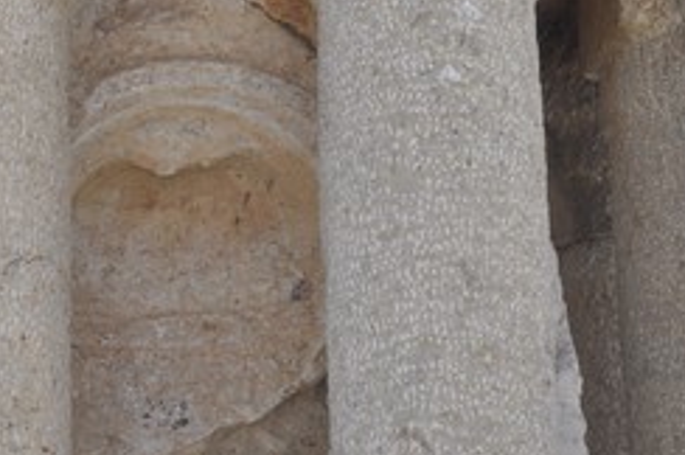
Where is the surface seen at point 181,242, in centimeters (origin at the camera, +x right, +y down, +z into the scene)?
(-61, 6, 643)

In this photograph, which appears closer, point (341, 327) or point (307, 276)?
point (341, 327)

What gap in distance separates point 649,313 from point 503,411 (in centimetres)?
201

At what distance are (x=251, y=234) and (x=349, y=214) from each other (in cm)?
148

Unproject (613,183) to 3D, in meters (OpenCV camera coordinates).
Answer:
(1.09, -0.17, 7.04)

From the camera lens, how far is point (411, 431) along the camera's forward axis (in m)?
4.74

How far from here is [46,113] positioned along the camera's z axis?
204 inches

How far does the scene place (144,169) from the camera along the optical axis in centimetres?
637

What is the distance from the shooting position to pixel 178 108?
6147mm

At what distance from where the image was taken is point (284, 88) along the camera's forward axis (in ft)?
20.2

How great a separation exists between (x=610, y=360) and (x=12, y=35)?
345cm

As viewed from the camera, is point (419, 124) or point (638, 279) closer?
point (419, 124)

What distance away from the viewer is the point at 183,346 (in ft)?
20.6

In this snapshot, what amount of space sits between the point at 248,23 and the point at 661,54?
5.47 ft

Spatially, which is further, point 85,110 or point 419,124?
point 85,110

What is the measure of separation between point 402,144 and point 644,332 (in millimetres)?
2080

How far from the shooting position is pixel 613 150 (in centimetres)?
705

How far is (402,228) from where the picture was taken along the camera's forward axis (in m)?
4.90

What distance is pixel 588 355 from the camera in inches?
302

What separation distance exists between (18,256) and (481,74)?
1.46m

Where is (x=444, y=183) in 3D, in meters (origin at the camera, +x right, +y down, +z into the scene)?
(0.29, -0.12, 4.93)
